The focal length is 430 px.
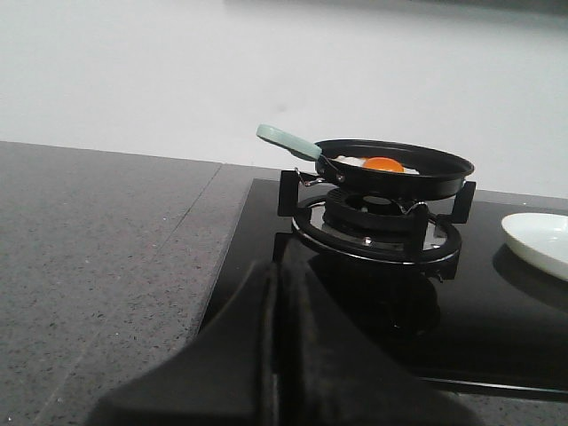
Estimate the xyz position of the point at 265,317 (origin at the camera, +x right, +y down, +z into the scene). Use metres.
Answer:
(-0.004, 0.026, 0.092)

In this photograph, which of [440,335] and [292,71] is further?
[292,71]

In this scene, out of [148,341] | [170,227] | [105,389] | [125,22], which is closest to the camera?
[105,389]

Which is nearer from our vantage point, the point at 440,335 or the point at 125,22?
the point at 440,335

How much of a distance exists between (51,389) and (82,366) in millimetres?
20

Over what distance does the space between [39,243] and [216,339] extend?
37.2 cm

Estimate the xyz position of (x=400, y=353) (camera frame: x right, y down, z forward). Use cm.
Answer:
(7.4, 10.2, 27.8)

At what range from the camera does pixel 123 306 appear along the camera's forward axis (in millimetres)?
305

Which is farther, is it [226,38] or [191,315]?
[226,38]

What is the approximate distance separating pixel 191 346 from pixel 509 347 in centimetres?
28.9

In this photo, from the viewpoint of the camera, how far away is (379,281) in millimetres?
368

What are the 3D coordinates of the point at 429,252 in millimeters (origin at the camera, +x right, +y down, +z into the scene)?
(140, 57, 421)

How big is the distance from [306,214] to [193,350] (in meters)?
0.39

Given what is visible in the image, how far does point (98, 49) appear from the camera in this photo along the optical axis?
0.69 m

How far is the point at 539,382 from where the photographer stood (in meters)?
0.26

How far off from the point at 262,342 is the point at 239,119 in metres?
0.66

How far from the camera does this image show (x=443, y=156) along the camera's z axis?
1.612 feet

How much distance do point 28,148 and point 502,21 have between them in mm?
771

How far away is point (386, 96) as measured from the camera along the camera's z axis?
0.71m

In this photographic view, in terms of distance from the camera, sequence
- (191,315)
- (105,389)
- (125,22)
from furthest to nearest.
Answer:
(125,22) → (191,315) → (105,389)

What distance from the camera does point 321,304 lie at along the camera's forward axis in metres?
0.10

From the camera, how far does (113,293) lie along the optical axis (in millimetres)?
320

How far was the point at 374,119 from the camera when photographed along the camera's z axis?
2.355 feet
